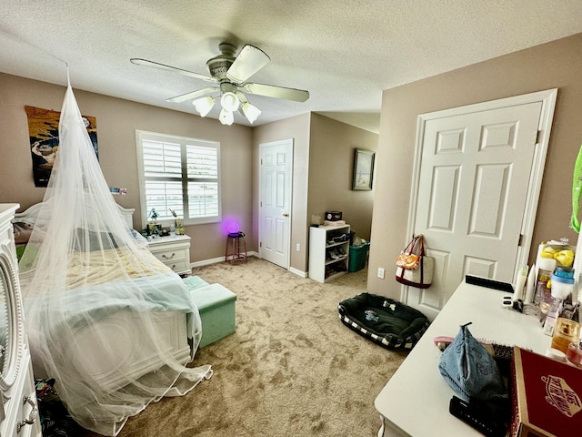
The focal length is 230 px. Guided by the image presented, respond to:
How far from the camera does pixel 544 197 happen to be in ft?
5.72

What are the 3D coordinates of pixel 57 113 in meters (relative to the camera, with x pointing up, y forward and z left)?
(1.21, 2.67, 2.69)

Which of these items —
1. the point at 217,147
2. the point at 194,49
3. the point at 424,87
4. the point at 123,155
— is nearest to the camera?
the point at 194,49

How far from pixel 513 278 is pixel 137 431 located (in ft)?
9.46

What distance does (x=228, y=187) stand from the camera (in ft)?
13.8

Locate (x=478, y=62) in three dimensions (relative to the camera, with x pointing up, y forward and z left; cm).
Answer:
(131, 195, -158)

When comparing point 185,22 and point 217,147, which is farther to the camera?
point 217,147

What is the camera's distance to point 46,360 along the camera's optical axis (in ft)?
4.09

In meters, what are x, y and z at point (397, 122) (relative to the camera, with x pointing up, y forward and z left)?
(1.03, 2.48, -1.15)

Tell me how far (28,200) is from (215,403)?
3.03m

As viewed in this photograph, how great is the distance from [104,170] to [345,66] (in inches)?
124

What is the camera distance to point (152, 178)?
11.2ft

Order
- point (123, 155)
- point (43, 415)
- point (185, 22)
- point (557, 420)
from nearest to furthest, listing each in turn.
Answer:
point (557, 420) < point (43, 415) < point (185, 22) < point (123, 155)

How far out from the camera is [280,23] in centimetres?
155

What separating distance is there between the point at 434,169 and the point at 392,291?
139 cm

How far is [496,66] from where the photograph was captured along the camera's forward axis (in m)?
1.88

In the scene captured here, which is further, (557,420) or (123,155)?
(123,155)

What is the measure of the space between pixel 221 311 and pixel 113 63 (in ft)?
8.23

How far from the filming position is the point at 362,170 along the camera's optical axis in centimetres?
440

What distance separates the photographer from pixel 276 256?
13.6 ft

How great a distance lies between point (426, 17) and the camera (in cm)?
146

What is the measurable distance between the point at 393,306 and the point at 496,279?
0.95 m

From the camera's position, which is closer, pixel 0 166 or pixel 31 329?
pixel 31 329
